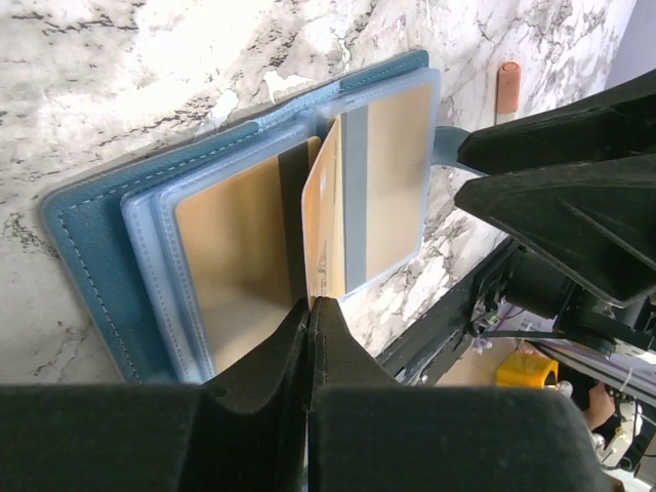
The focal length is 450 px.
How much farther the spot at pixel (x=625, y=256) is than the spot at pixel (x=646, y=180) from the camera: one inch.
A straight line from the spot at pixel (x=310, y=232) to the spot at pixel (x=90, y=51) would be three inches long.
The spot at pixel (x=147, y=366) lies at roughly five inches from the camera.
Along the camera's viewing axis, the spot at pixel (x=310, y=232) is five inches out.
